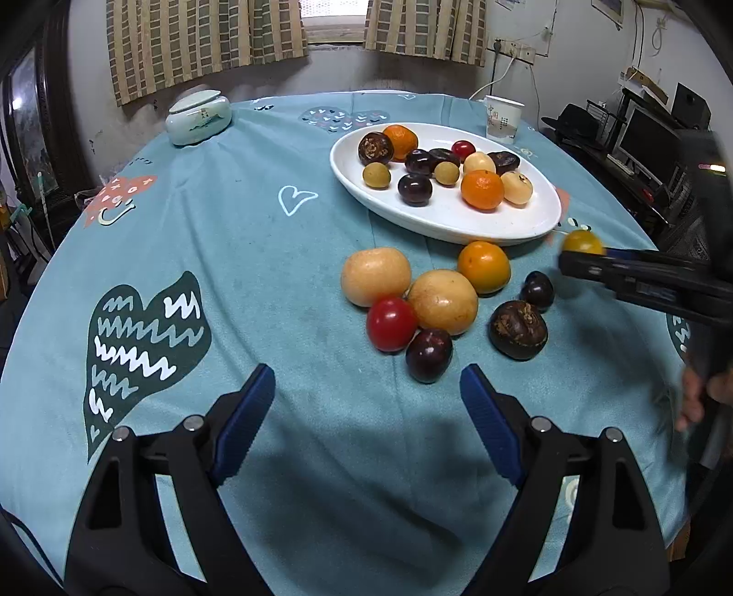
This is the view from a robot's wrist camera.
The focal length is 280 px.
**Estimate, in the real 3D scene, the distance from the lidded pale ceramic jar at (198,116) to the dark purple fruit at (429,354). Answer in millimeters. Tell me briefly.**
approx 525 millimeters

**Estimate, in the real 3D scene, the distance from the surface at (280,279) to the surface at (409,152). Answer in millimeters. Tell me briefly.**
approx 203 millimeters

**Estimate, in the real 3D scene, the distance from the surface at (483,96) to the surface at (211,466). Answer in millimeters. Tell me briefly.**
approx 1372 millimeters

